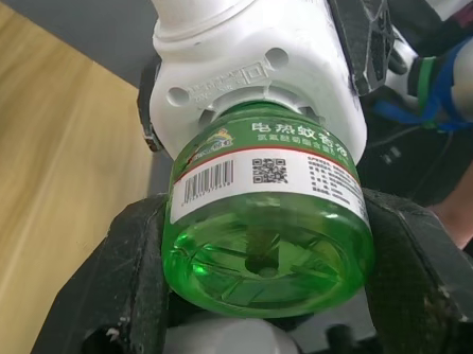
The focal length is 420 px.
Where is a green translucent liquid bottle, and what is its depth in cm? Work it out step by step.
Position in the image: (267, 237)
Edge pixels: (167, 210), (365, 210)
Span in the image = 365 - 167 = 198 px
Physical span: about 3.6 cm
Depth = focal length * physical span / span in the image = 420 * 3.6 / 198 = 7.6 cm
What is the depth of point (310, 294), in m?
0.085
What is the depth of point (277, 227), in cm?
7.0
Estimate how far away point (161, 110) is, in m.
0.107
